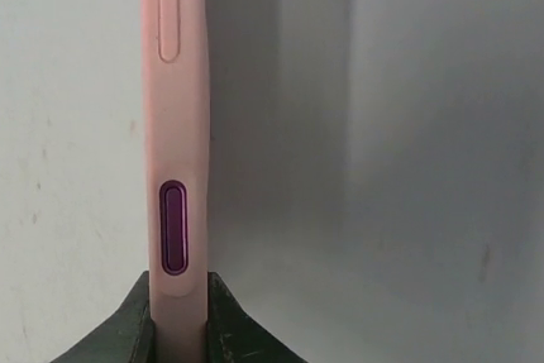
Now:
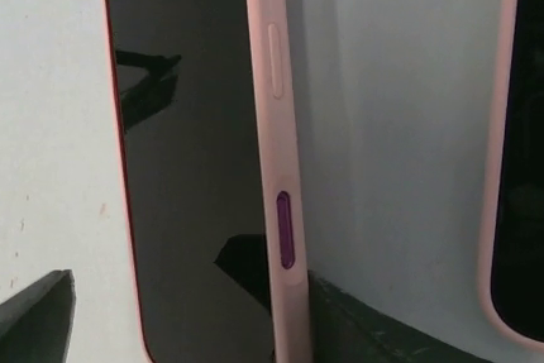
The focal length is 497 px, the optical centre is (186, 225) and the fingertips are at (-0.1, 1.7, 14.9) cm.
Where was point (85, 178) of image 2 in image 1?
[111, 94]
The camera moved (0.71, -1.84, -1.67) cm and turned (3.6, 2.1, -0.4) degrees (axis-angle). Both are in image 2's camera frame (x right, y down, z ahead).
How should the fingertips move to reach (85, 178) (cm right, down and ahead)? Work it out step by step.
In image 1: (111, 94)
Lens distortion: small
With the camera's turn undone = (111, 94) rotated by (-3.6, -2.1, 0.4) degrees = (94, 126)
Shift in y = 126 - 178 = -52 px
Pixels from centre = 126 - 225 = -99 px
Depth = (focal length * move down - pixels from centre * move ahead) / shift = (497 * (-1.84) - (-99) * (-1.67)) / (-52) = (-914.48 - 165.33) / (-52) = -1079.81 / (-52) = 20.8 cm
Right of the camera = (x - centre x) * depth / focal length = (85 - 186) * 20.8 / 497 = -4.2 cm
Down from the camera = (y - centre y) * depth / focal length = (178 - 225) * 20.8 / 497 = -2.0 cm
From the fingertips = (right, down, depth) - fingertips = (-4.2, -2.0, 20.8) - (-0.1, 1.7, 14.9) = (-4.1, -3.7, 5.9) cm
Would closing now pinch that exact spot? no
